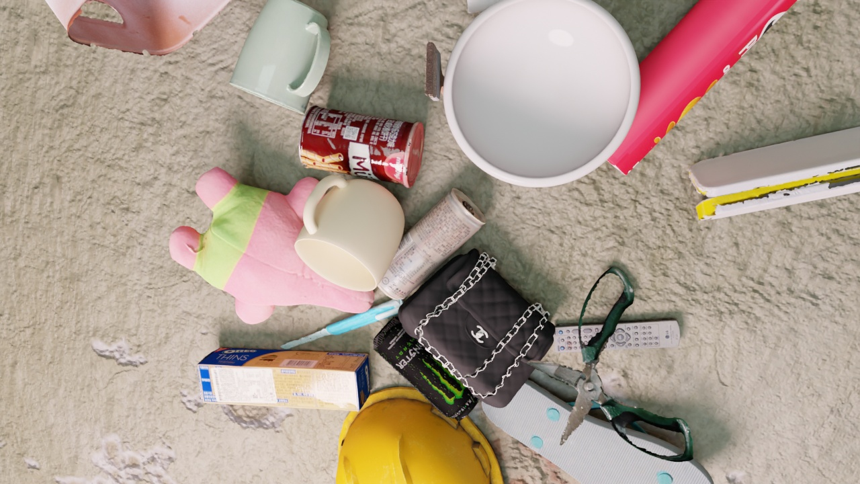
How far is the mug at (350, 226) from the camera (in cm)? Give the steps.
Edge pixels: (371, 181), (330, 282)
Actual span parallel to the image plane ~ 11.6 cm
Span in the image = sqrt((371 - 330)**2 + (282 - 181)**2) = 109 px
Focal length ~ 620 px
Depth = focal length * actual span / span in the image = 620 * 11.6 / 109 = 66.0 cm
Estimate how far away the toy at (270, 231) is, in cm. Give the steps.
Edge pixels: (198, 179), (370, 305)
Actual span parallel to the image plane ~ 24.6 cm
Span in the image = sqrt((370 - 198)**2 + (305 - 179)**2) = 213 px
Depth = focal length * actual span / span in the image = 620 * 24.6 / 213 = 71.6 cm
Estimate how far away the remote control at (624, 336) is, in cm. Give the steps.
Edge pixels: (554, 340), (680, 333)
Actual span parallel to the image plane ~ 14.2 cm
Span in the image = sqrt((680 - 554)**2 + (340 - 333)**2) = 126 px
Depth = focal length * actual span / span in the image = 620 * 14.2 / 126 = 69.9 cm
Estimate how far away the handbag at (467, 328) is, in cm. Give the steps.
Edge pixels: (427, 279), (530, 375)
Actual span parallel to the image plane ~ 15.1 cm
Span in the image = sqrt((530 - 427)**2 + (375 - 279)**2) = 141 px
Depth = focal length * actual span / span in the image = 620 * 15.1 / 141 = 66.4 cm
